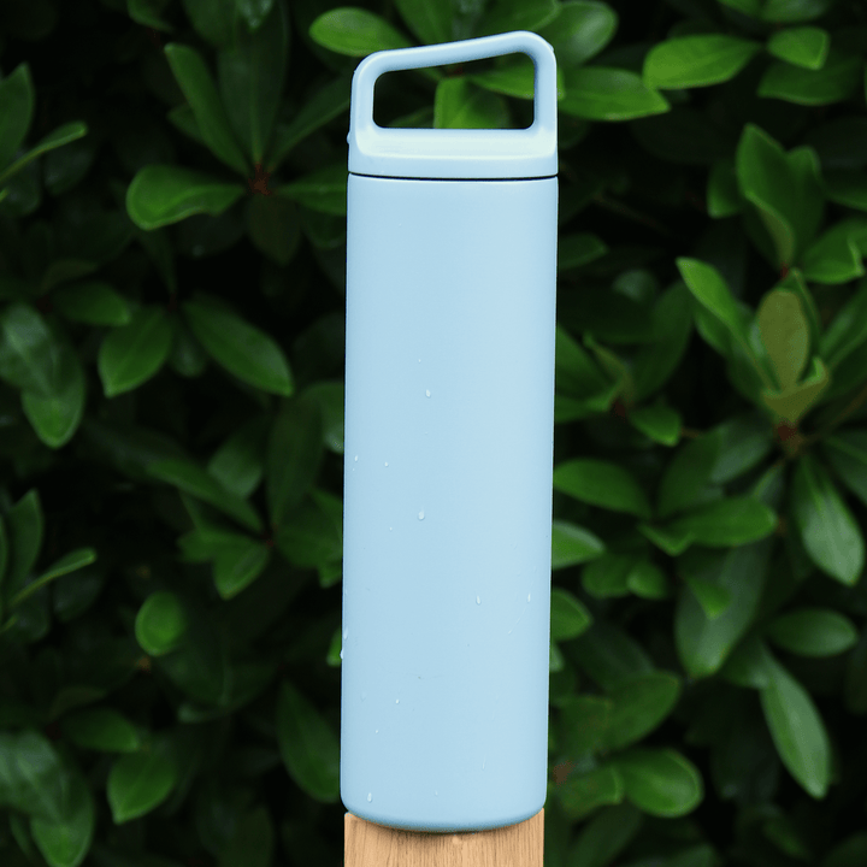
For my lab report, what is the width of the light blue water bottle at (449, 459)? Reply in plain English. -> Width-wise, the light blue water bottle at (449, 459) comes in at 2.6 inches.
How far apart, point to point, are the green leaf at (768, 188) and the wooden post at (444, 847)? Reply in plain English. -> A string stretched from the green leaf at (768, 188) to the wooden post at (444, 847) would measure 16.1 inches.
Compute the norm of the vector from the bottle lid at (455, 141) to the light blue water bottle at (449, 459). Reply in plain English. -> Measured point to point, the bottle lid at (455, 141) and the light blue water bottle at (449, 459) are 4.0 inches apart.
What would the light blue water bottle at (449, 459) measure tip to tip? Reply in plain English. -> The maximum extent of the light blue water bottle at (449, 459) is roughly 9.9 inches.
